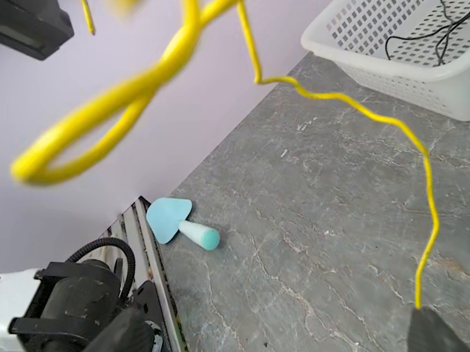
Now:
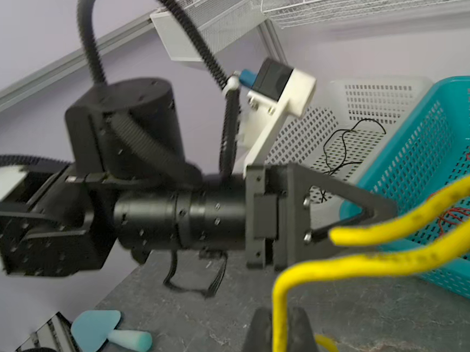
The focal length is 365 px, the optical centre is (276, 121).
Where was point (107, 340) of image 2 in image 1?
[179, 230]
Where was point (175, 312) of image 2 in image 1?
[246, 207]
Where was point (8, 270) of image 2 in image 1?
moved
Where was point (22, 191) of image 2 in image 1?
moved
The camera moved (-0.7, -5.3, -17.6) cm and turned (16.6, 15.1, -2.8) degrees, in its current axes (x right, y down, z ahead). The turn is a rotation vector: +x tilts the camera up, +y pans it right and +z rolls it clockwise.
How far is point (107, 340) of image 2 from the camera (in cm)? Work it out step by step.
Same point in image 1: (179, 230)
Lens distortion: small, but non-square pixels can throw off triangulation
Depth ~ 60.7 cm
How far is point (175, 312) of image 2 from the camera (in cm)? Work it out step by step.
Same point in image 1: (246, 207)
Lens distortion: small, but non-square pixels can throw off triangulation
Depth ~ 59.8 cm
